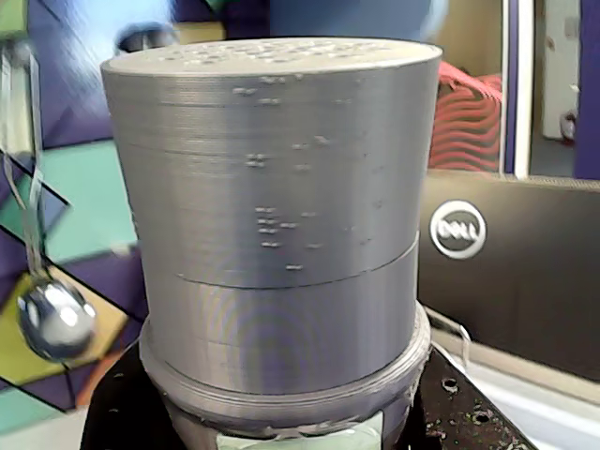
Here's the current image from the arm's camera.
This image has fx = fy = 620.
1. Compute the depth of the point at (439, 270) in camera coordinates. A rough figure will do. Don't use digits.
Sixty-two centimetres
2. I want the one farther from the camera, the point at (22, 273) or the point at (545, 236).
The point at (545, 236)
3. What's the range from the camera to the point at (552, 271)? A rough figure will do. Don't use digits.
Fifty-six centimetres
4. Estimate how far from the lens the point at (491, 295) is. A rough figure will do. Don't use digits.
Sixty centimetres
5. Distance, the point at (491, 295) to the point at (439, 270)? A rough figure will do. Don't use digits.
Six centimetres
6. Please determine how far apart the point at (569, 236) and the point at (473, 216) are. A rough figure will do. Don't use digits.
Nine centimetres
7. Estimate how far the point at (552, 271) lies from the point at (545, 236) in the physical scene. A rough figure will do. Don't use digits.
Three centimetres
